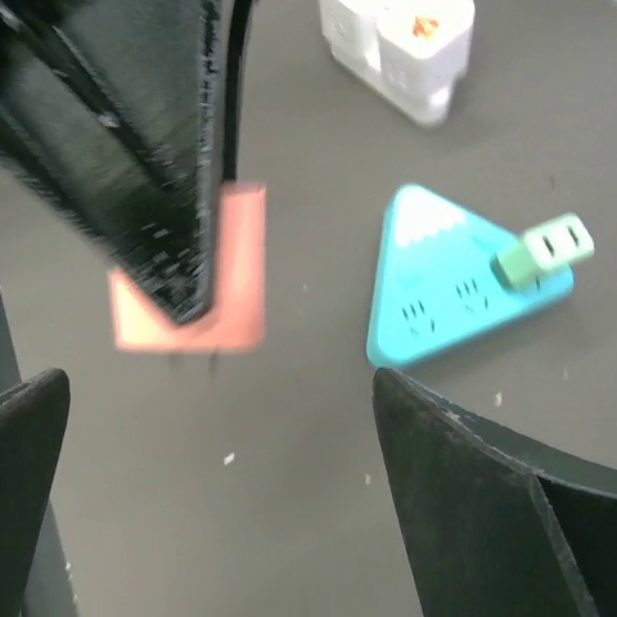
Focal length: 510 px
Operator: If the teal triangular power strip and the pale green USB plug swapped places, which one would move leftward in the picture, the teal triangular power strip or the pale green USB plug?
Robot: The pale green USB plug
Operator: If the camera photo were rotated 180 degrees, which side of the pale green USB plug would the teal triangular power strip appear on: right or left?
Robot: Right
